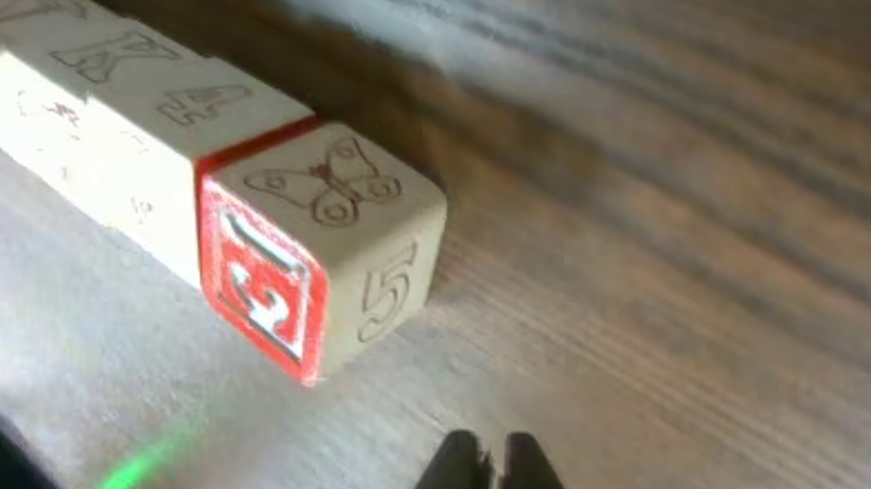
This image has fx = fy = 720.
In this image, the depth of the butterfly block at pixel column 323, row 214 is roughly 5 inches.
